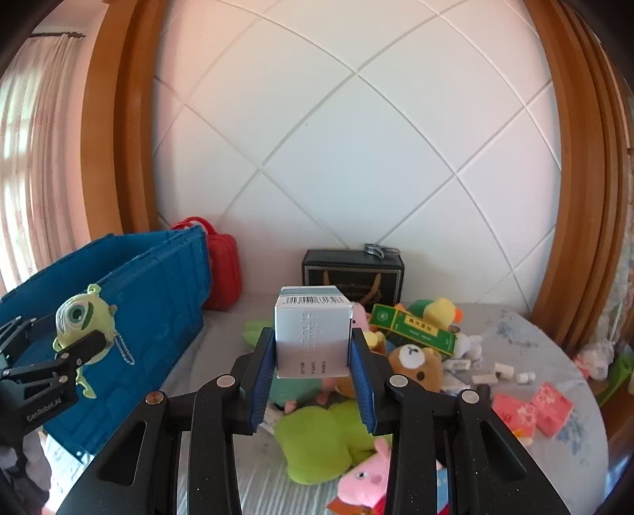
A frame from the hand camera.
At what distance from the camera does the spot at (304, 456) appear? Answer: 26.3 centimetres
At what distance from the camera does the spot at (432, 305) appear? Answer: 52.7 centimetres
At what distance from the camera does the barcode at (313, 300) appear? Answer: 11.6 centimetres
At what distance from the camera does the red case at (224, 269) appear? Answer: 69.1 centimetres
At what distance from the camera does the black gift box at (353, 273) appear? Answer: 64.1 centimetres
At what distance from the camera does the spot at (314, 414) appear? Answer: 32.3 centimetres
